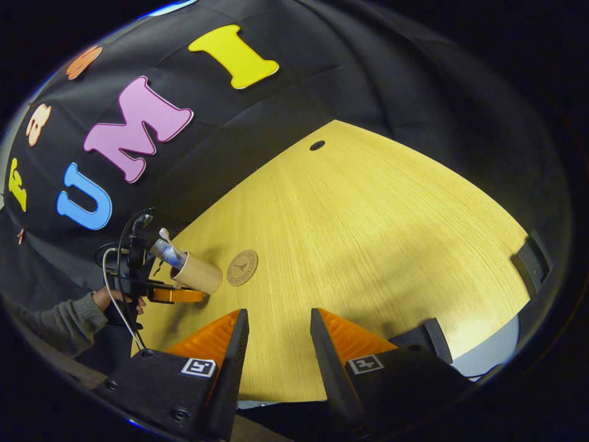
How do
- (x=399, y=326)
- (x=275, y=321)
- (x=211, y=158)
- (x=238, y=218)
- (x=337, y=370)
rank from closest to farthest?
(x=337, y=370) → (x=399, y=326) → (x=275, y=321) → (x=238, y=218) → (x=211, y=158)

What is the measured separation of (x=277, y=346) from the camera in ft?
0.676

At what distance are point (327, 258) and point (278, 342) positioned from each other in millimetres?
147

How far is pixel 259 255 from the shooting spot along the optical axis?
36.3cm

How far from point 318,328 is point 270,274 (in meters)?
0.205

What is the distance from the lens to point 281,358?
0.188 metres

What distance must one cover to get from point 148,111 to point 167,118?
0.079m

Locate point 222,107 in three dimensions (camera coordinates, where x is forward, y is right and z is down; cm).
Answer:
(49.1, -21.0, -40.8)

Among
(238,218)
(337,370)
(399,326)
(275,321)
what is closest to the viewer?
(337,370)

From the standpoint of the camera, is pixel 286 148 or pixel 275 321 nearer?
pixel 275 321

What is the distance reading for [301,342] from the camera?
0.636 ft

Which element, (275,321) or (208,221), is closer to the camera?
(275,321)

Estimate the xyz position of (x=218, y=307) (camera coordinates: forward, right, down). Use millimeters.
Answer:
(329, -144, 191)

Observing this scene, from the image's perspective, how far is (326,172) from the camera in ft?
1.371

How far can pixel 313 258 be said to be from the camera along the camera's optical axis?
0.284 metres

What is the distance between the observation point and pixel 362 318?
0.178 meters

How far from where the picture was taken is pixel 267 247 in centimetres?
36.6

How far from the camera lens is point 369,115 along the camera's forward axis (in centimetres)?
58.4

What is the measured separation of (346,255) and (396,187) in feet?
0.463

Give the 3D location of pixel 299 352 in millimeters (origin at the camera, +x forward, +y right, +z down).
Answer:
(185, 12, 175)

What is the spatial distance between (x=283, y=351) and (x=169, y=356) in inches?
7.18

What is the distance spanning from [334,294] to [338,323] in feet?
0.353

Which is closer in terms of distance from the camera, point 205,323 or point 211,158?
point 205,323
